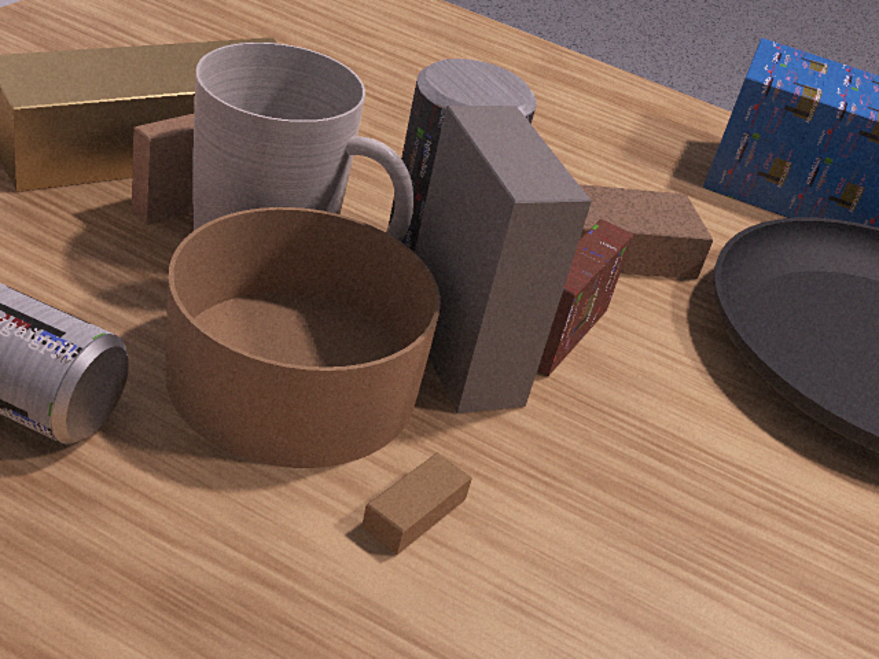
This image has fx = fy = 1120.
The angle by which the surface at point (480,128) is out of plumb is 90°.
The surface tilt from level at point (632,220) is 0°.
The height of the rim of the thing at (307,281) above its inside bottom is 5.4 cm.
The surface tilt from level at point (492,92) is 0°.
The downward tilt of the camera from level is 37°.
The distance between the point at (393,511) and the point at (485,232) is 13.7 cm.
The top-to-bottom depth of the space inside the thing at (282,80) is 10.5 cm.
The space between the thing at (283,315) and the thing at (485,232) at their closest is 1.2 cm.
